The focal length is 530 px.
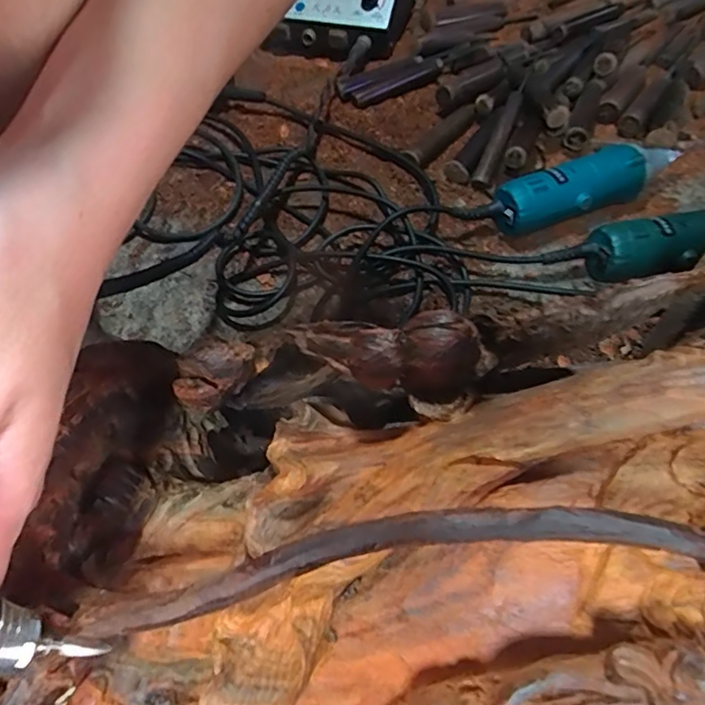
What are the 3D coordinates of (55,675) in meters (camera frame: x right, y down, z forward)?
(-0.084, 0.092, 0.151)

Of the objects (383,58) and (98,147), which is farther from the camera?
(383,58)

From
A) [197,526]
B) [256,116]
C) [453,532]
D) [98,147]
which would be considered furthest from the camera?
[256,116]

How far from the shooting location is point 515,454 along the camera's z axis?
0.161 metres

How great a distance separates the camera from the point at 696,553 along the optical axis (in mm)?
114

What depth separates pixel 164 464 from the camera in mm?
238

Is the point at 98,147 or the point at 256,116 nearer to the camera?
the point at 98,147

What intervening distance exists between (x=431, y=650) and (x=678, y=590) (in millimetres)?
68

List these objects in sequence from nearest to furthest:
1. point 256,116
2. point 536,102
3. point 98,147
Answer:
point 98,147 < point 536,102 < point 256,116

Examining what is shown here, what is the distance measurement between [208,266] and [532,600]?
44.7 centimetres

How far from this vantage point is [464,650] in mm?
152

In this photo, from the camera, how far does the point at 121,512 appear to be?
21.0cm

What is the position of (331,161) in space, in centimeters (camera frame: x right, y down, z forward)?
(-2.4, -21.7, 60.9)

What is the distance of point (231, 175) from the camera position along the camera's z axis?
587 millimetres

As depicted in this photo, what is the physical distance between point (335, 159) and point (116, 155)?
0.485m

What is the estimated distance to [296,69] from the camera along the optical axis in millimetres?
709

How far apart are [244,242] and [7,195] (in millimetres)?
405

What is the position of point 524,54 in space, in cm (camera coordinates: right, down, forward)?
(21.8, -37.8, 67.8)

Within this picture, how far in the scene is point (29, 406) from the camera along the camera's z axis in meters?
0.132

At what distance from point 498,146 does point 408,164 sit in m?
0.094

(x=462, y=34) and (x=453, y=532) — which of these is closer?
(x=453, y=532)

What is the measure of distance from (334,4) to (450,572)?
72.5cm

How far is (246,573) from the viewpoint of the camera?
0.461 feet
